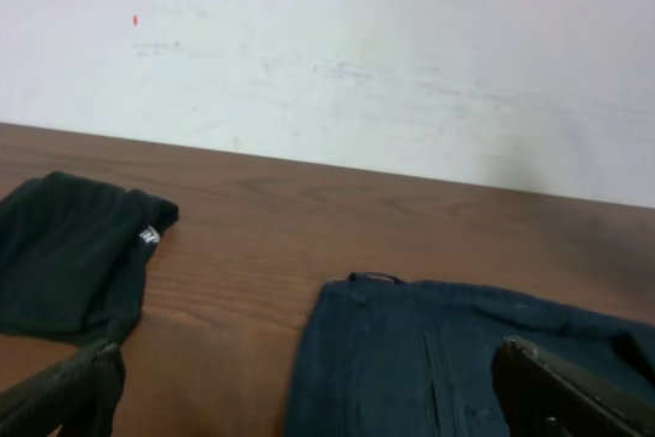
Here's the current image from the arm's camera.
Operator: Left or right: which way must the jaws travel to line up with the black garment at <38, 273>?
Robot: left
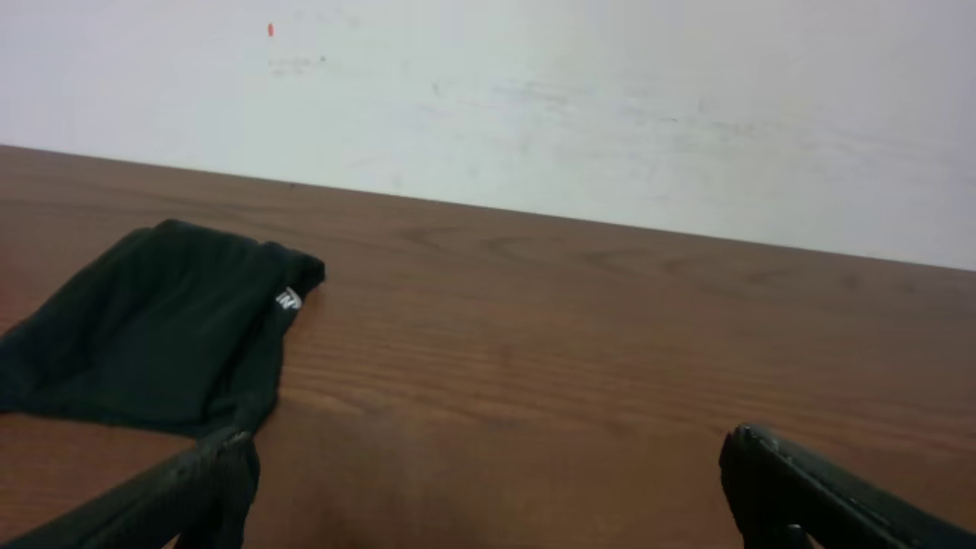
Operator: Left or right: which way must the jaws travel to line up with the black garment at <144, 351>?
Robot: left
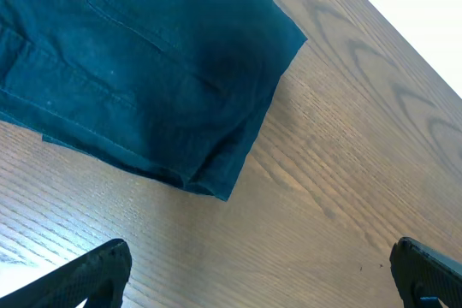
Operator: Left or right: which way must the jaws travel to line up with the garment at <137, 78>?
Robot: left
